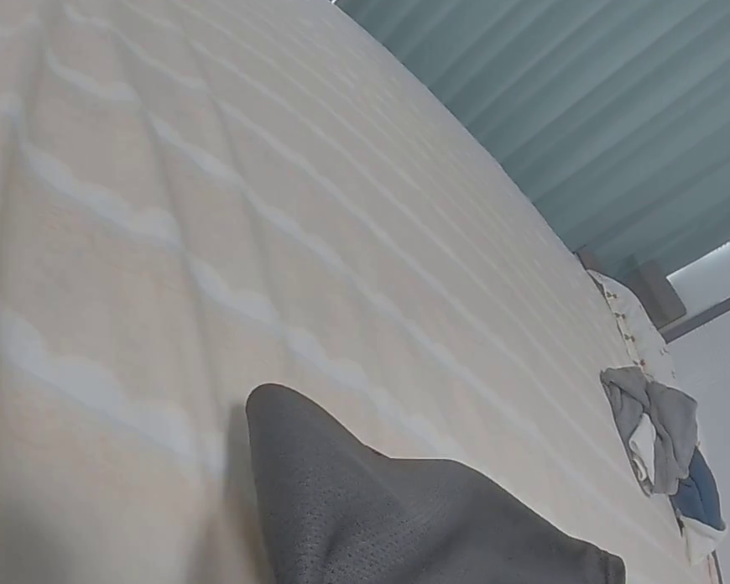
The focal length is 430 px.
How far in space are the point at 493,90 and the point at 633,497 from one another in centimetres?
134.2

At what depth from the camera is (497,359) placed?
0.375 metres

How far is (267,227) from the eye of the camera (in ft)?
0.766

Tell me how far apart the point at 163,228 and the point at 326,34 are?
0.675 metres

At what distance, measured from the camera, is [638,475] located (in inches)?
23.91

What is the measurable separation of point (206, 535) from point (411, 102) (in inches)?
33.26

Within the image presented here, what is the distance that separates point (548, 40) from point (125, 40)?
1480 mm

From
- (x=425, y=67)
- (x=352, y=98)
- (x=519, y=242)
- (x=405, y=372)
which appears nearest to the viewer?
(x=405, y=372)

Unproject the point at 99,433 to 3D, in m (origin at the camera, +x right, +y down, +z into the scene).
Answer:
(-0.078, 0.039, 0.109)

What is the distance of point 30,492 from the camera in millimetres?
84

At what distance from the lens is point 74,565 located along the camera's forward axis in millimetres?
81

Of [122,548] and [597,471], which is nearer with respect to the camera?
[122,548]

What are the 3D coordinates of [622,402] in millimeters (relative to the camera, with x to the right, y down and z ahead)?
(442, 164, 681)

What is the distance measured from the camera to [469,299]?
0.400 metres

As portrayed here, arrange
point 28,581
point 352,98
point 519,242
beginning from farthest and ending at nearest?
point 519,242
point 352,98
point 28,581

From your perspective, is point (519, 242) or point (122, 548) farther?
point (519, 242)

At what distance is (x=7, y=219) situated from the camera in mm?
124

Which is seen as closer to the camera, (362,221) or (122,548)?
(122,548)

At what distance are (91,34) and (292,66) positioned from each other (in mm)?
246

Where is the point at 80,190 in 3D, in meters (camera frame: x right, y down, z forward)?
(-0.111, -0.046, 0.156)

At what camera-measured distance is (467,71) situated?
144.1 centimetres

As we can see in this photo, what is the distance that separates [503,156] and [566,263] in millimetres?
593

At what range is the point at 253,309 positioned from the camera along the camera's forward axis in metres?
0.189
